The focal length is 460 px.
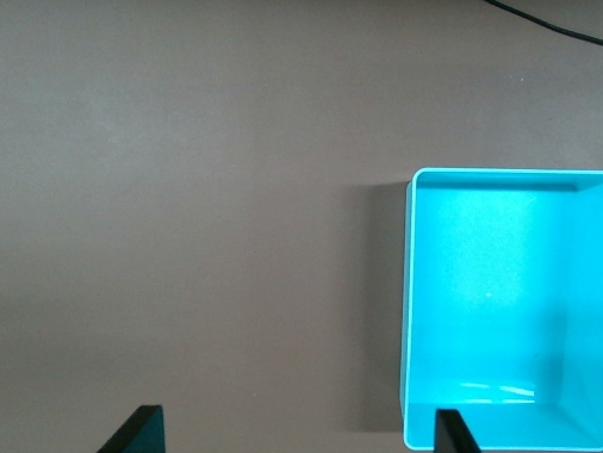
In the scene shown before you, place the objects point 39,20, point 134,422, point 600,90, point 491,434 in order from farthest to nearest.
1. point 39,20
2. point 600,90
3. point 491,434
4. point 134,422

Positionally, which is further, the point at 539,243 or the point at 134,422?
the point at 539,243

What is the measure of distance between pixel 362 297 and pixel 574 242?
0.951 ft

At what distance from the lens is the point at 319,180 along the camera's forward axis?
0.602 metres

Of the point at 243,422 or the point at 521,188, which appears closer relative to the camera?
the point at 521,188

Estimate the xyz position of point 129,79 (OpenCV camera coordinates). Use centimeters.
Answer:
(-21.8, -18.6, 61.0)

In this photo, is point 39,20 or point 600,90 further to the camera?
point 39,20

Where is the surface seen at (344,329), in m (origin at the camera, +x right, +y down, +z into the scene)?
(0.059, 0.139, 0.611)

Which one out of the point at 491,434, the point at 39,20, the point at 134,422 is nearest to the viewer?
the point at 134,422

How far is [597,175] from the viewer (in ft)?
1.609

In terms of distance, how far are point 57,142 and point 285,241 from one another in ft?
1.050

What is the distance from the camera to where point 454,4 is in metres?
0.578

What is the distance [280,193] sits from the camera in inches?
23.86

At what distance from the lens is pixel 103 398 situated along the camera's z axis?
0.638 m

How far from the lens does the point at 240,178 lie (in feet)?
1.996

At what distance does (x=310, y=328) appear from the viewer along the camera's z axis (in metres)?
0.614

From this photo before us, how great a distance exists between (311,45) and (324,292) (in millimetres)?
316

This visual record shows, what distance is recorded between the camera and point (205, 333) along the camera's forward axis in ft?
2.045

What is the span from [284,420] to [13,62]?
58.3 centimetres

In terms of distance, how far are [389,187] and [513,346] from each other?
0.273 meters

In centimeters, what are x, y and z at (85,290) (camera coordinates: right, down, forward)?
(-28.7, 8.6, 63.0)

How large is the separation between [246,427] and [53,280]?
1.069 ft

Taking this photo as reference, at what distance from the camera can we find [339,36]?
590 millimetres
